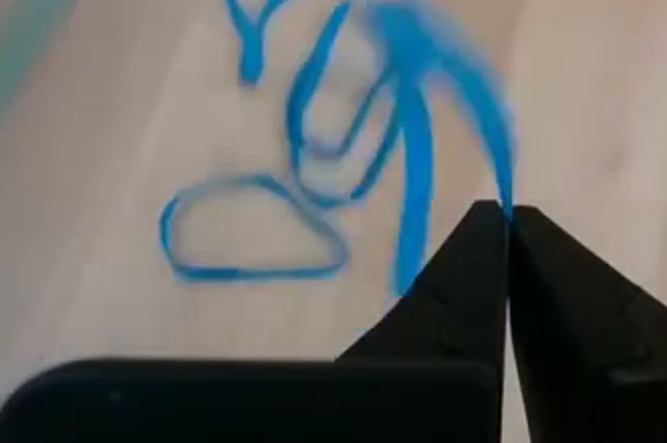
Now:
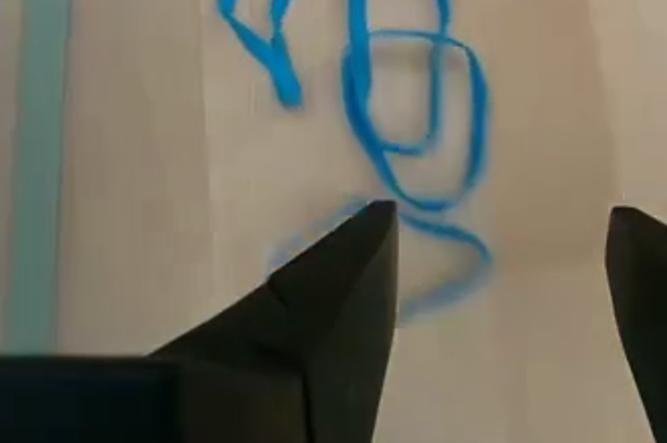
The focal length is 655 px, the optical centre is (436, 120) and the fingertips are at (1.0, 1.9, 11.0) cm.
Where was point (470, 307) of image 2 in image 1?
[315, 288]
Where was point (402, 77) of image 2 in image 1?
[338, 100]
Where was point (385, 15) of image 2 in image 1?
[345, 52]
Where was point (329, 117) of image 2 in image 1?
[271, 103]
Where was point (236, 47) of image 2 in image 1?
[226, 19]
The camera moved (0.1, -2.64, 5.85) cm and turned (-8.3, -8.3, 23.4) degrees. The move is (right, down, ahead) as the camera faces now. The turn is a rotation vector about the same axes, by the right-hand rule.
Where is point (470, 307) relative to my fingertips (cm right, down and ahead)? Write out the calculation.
Match in image 1: (315, 288)
Lens distortion: small
Without the rotation = (315, 288) rotated by (8.3, 8.3, -23.4) degrees = (466, 205)
Parallax in y = 205 − 307 = -102 px
Pixels from centre = 205 − 120 = 85 px
Depth = (focal length × move down − pixels from centre × move ahead) / parallax = (655 × (-2.64) − 85 × 5.85) / (-102) = (-1729.2 − 497.25) / (-102) = -2226.45 / (-102) = 21.8 cm
Right of the camera = (x − centre x) × depth / focal length = (470 − 436) × 21.8 / 655 = 1.1 cm
Down from the camera = (y − centre y) × depth / focal length = (307 − 120) × 21.8 / 655 = 6.2 cm
Offset = (right, down, depth) − fingertips = (1.1, 6.2, 21.8) − (1.0, 1.9, 11.0) = (0.1, 4.3, 10.8) cm
Between the fingers? no
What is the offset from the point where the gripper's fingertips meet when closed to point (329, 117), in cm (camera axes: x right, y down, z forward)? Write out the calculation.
Match in image 1: (271, 103)
Lens distortion: small
Without the rotation = (271, 103) rotated by (8.3, 8.3, -23.4) degrees = (353, 58)
Parallax in y = 58 − 117 = -59 px
Pixels from centre = 58 − 120 = -62 px
Depth = (focal length × move down − pixels from centre × move ahead) / parallax = (655 × (-2.64) − (-62) × 5.85) / (-59) = (-1729.2 − (-362.7)) / (-59) = -1366.5 / (-59) = 23.2 cm
Right of the camera = (x − centre x) × depth / focal length = (329 − 436) × 23.2 / 655 = -3.8 cm
Down from the camera = (y − centre y) × depth / focal length = (117 − 120) × 23.2 / 655 = -0.1 cm
Offset = (right, down, depth) − fingertips = (-3.8, -0.1, 23.2) − (1.0, 1.9, 11.0) = (-4.8, -2.0, 12.2) cm
Between the fingers? no
